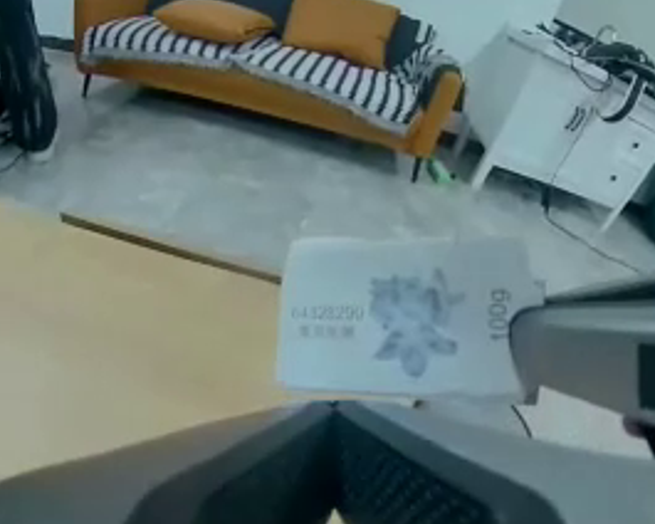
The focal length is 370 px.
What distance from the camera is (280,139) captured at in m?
1.617

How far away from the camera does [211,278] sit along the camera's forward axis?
1.334ft

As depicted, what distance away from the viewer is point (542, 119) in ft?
4.963

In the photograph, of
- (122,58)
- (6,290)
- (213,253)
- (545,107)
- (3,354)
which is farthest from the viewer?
(545,107)

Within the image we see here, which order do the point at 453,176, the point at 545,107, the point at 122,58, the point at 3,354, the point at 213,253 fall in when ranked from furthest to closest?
the point at 453,176 > the point at 545,107 > the point at 122,58 > the point at 213,253 > the point at 3,354

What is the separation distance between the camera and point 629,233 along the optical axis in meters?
1.968

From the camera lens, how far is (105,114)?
140.8cm

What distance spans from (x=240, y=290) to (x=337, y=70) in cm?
128.7

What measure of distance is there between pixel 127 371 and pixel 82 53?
159.4 centimetres

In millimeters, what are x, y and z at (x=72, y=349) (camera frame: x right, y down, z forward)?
(-230, 85, 302)

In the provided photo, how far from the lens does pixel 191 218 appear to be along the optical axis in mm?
1112

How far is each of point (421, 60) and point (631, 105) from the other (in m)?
0.964

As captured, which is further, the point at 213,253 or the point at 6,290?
the point at 213,253

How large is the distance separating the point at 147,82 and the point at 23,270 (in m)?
1.376

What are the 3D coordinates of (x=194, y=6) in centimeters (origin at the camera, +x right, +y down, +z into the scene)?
(-54.2, -101.9, 124.2)

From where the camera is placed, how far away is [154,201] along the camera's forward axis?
111.7 centimetres

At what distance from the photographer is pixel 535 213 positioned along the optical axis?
1.769 metres

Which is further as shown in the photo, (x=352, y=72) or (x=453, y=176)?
(x=453, y=176)

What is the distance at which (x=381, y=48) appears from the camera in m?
1.555

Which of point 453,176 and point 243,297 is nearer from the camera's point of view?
point 243,297

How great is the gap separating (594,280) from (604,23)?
1517mm

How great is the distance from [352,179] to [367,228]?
326 mm

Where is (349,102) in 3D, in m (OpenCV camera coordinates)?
(0.088, -0.613, 1.352)
